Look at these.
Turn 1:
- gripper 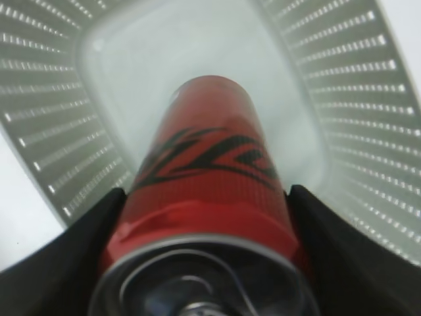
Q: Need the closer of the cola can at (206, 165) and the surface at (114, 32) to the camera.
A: the cola can at (206, 165)
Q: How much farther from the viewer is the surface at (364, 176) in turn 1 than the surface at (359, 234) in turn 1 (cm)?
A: roughly 11.3 centimetres
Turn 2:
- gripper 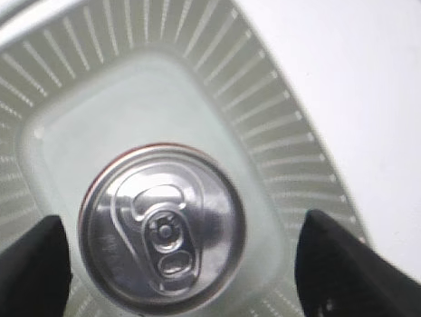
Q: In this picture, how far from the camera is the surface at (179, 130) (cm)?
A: roughly 28.5 centimetres
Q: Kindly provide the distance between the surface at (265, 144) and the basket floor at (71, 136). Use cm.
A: roughly 12.0 centimetres
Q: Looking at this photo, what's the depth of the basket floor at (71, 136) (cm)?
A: roughly 27.5 centimetres
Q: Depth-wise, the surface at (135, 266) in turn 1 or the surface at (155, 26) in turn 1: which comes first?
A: the surface at (135, 266) in turn 1
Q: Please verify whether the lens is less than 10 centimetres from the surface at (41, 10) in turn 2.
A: no
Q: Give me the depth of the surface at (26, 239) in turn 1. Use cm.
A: roughly 22.1 centimetres
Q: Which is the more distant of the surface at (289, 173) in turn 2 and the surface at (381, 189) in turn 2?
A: the surface at (381, 189) in turn 2
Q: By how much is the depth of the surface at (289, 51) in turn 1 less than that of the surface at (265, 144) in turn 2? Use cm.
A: 5.6 centimetres
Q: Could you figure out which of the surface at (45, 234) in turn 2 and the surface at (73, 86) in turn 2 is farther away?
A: the surface at (73, 86) in turn 2
